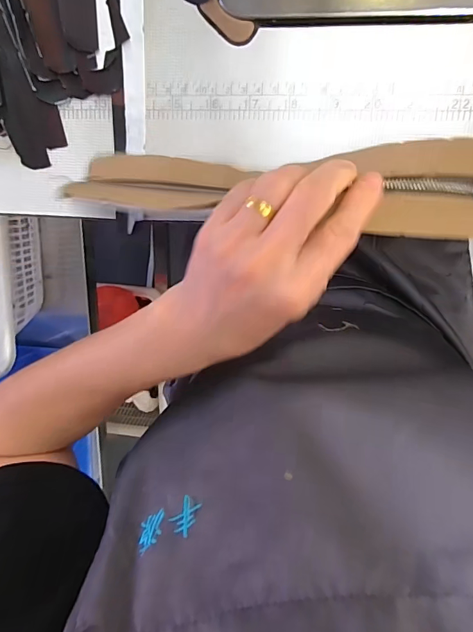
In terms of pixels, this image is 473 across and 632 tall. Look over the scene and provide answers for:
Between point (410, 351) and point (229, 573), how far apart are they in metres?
0.187

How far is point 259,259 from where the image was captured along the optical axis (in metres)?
0.183

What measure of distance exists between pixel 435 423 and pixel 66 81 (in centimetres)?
30.2

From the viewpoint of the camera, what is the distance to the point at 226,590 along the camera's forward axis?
18.2cm

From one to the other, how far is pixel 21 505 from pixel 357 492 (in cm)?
19.7

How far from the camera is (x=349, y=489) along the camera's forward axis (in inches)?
7.74

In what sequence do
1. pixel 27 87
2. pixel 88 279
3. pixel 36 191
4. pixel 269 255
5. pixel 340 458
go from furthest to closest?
pixel 88 279 > pixel 36 191 > pixel 27 87 > pixel 340 458 > pixel 269 255

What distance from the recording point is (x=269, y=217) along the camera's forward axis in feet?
0.599

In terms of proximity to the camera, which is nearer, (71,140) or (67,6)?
(67,6)

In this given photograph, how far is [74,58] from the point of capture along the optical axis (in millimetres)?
242

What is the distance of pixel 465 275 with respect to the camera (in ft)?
1.368

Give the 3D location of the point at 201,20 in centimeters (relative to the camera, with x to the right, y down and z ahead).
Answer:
(-2.2, -18.6, 23.7)

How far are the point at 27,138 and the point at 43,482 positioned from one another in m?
0.227

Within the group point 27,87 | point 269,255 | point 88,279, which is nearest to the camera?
point 269,255

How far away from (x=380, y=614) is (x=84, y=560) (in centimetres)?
14.8

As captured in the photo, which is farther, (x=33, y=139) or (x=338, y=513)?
(x=33, y=139)

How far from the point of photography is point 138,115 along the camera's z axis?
0.844ft

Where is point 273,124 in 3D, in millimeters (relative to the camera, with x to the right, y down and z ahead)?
(24, -124, 249)

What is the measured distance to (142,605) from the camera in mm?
193

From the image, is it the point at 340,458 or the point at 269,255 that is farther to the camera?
the point at 340,458

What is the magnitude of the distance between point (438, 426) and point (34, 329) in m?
0.530

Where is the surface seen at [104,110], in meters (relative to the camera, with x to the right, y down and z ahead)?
(-0.089, -0.140, 0.262)

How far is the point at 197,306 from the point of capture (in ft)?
0.686
